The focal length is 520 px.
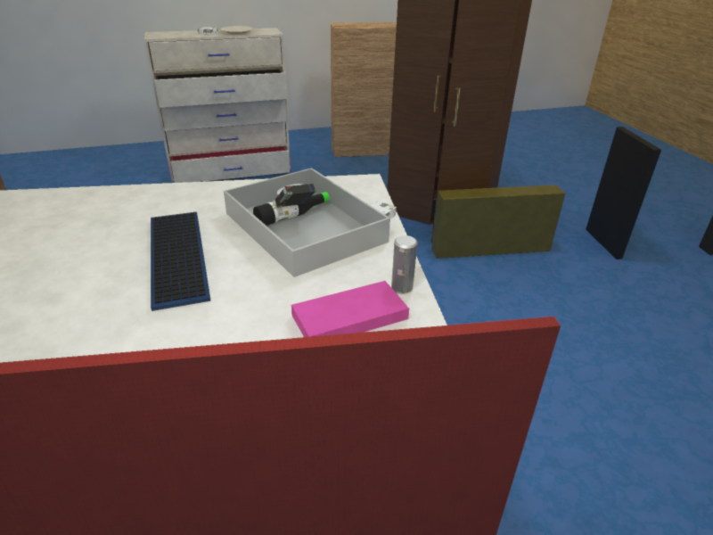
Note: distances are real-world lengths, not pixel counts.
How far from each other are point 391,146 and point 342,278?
165.6 centimetres

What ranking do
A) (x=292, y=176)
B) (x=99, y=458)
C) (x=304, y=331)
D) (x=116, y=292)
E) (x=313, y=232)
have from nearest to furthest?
(x=99, y=458) < (x=304, y=331) < (x=116, y=292) < (x=313, y=232) < (x=292, y=176)

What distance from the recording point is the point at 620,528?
1482mm

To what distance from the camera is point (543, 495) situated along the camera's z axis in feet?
5.127

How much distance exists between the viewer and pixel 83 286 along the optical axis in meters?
1.245

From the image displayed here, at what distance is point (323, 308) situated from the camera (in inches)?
45.00

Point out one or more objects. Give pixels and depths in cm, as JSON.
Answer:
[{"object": "can", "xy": [404, 264], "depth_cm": 119.3}, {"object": "bottle", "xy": [288, 211], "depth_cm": 149.5}, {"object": "box", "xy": [350, 311], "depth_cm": 113.4}, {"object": "keyboard", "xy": [177, 262], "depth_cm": 131.3}]

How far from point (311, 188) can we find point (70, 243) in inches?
26.05

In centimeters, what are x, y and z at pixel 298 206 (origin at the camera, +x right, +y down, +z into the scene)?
(-16.8, -17.6, 151.0)

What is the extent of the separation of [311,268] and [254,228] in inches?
8.53

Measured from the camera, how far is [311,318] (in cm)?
111.2

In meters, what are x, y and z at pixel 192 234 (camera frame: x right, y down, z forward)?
(-0.447, -0.089, 1.423)

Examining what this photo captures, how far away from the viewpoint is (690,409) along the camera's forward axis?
184.8 centimetres

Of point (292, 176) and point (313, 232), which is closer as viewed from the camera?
point (313, 232)

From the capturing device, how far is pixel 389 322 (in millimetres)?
1145

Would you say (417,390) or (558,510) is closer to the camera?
(417,390)

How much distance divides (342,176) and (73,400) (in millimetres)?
1284

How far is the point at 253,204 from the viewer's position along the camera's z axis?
1.594m
